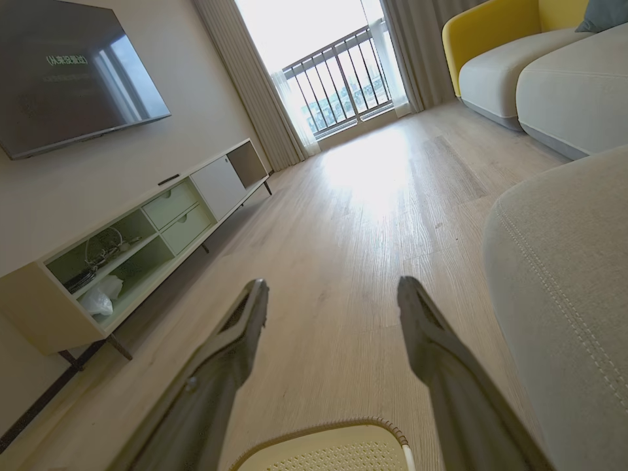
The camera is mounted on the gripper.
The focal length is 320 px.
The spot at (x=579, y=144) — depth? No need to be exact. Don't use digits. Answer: three feet
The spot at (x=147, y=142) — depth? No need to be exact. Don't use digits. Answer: seven feet
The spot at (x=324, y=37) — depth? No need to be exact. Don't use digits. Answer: eleven feet
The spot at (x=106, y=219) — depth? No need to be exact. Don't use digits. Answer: five feet
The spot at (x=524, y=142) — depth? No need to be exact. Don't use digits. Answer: five feet
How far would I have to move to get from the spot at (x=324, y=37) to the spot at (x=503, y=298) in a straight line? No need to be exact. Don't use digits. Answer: twelve feet
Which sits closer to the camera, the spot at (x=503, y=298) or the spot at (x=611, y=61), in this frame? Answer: the spot at (x=503, y=298)
